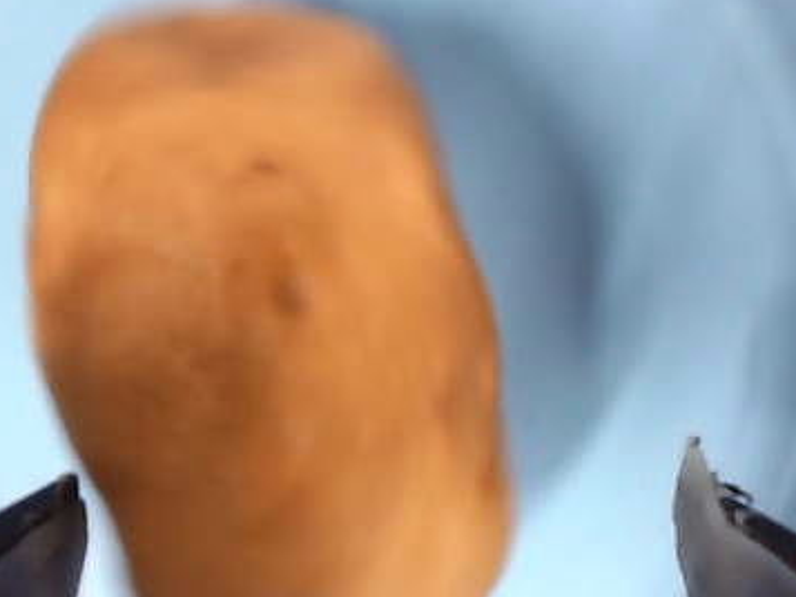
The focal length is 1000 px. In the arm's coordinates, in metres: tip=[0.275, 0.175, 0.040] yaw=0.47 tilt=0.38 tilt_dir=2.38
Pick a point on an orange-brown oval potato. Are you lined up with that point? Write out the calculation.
Orange-brown oval potato: at (266, 335)
Where the gripper would land: (384, 503)
Offset right in the image ≈ -0.011 m
Offset up in the image ≈ 0.023 m
Image right, in the arm's axes = (cos(yaw), sin(yaw)) = (cos(0.47), sin(0.47)) = (0.892, 0.453)
Image up, in the arm's axes = (-sin(yaw), cos(yaw)) = (-0.453, 0.892)
Move = offset right × image right + offset up × image up = -0.011 × (0.892, 0.453) + 0.023 × (-0.453, 0.892) = (-0.020, 0.016) m
New position = tip + move = (0.275, 0.175) + (-0.020, 0.016) = (0.255, 0.191) m
Distance to move = √((-0.020)² + 0.016²) = 0.026 m
Lined up (within 0.02 m)? 0.026 ≥ 0.02, so no
